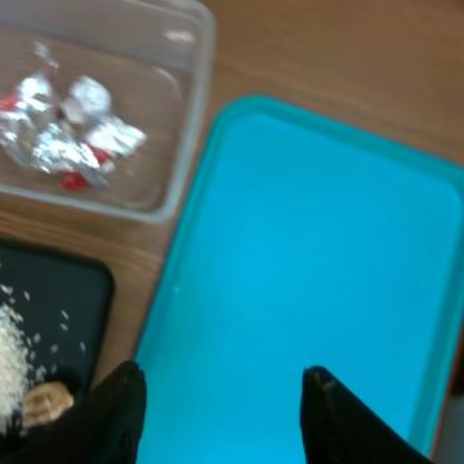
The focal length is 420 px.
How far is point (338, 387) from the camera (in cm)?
7.9
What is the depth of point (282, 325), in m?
0.422
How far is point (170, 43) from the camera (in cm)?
38.3
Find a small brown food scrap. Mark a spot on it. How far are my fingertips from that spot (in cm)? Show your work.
Where the fingertips would meet: pixel (220, 381), depth ~ 9.5 cm
Small brown food scrap: pixel (49, 400), depth ~ 37.4 cm
Ahead = object depth - fingertip depth = 37.4 - 9.5 = 27.9 cm
Right of the fingertips ~ -15.6 cm
Down from the fingertips ~ 11.6 cm
Distance = sqrt(ahead**2 + right**2 + down**2) = sqrt(27.9**2 + (-15.6)**2 + 11.6**2) = 34.0 cm
